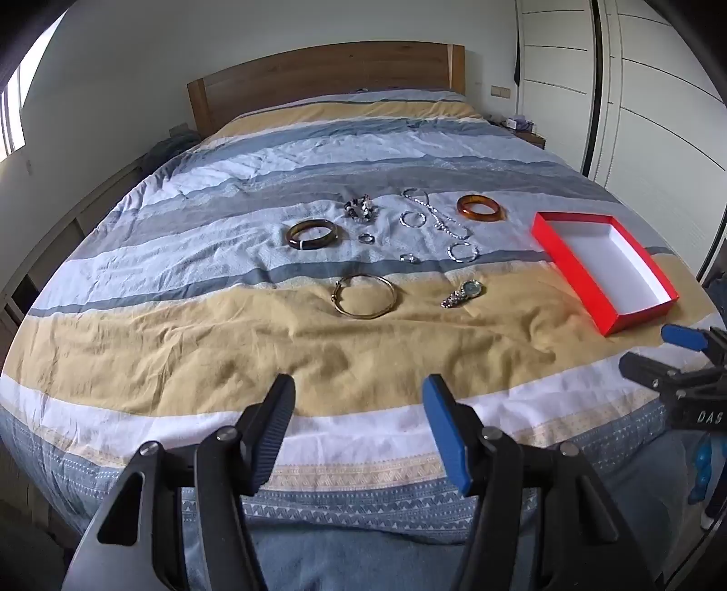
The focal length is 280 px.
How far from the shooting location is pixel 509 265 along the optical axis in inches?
12.34

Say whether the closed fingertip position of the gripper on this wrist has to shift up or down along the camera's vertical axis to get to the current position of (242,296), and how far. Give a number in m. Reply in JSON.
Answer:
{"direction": "up", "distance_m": 0.046}

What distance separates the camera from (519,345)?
235 mm

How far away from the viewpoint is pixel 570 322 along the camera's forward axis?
0.805 feet

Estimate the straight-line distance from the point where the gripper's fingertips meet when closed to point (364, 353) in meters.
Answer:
0.110

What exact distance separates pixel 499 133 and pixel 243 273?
112.3cm

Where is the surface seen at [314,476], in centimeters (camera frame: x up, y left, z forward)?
(-11.7, 3.2, 16.5)

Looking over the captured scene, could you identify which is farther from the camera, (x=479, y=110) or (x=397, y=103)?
(x=479, y=110)

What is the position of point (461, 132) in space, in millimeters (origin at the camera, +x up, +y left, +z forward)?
(665, -389, 871)

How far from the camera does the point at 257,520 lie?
0.125m

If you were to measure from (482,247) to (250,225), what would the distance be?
35.7 cm

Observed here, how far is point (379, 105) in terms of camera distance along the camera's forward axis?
1182mm

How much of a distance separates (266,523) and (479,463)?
139mm

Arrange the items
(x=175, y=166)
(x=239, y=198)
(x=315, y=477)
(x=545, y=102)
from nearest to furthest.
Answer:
(x=315, y=477) < (x=239, y=198) < (x=175, y=166) < (x=545, y=102)

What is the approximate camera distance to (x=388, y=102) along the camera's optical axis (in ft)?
3.919

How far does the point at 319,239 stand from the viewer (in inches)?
14.20

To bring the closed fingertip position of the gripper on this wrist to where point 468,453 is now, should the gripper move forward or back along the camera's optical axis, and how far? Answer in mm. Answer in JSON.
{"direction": "back", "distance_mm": 64}

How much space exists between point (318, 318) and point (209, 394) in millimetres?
129

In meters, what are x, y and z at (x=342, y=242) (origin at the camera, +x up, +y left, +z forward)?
(0.086, 0.023, 0.369)

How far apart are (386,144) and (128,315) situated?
0.789 metres

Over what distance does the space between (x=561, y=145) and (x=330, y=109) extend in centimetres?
142.8

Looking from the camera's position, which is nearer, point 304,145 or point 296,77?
point 304,145

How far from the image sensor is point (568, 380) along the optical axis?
0.201 m

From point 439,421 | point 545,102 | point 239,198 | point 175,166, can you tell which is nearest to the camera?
point 439,421

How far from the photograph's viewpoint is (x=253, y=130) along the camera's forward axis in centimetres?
113.9

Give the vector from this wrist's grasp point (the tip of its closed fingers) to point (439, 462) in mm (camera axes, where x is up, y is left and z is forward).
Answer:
(-72, -55, 35)
